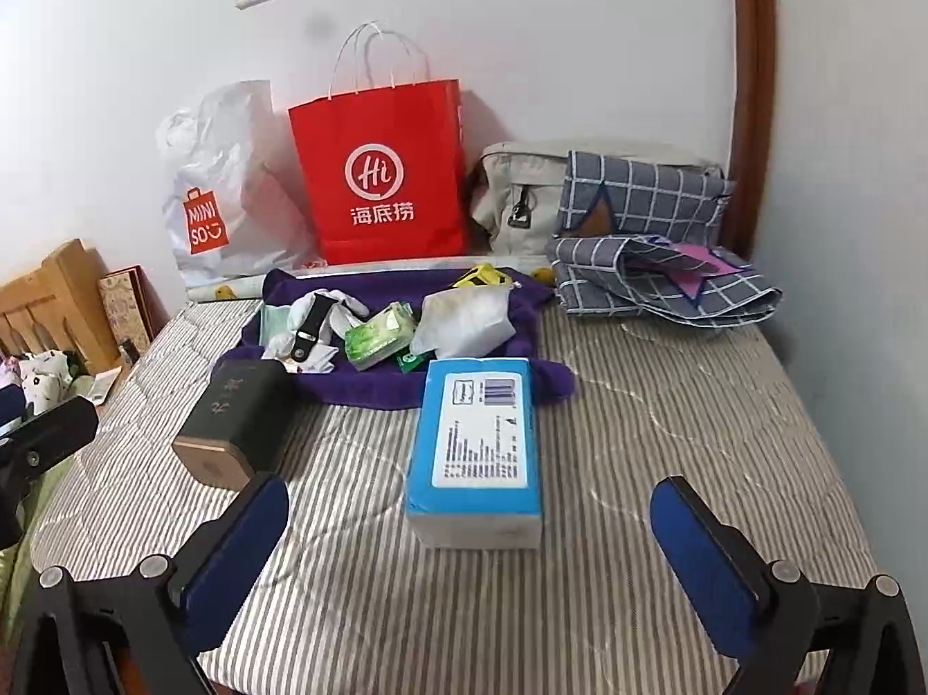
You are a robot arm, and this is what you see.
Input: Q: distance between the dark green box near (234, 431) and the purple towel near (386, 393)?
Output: Around 151 millimeters
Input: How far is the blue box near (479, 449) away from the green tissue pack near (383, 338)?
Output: Around 199 millimeters
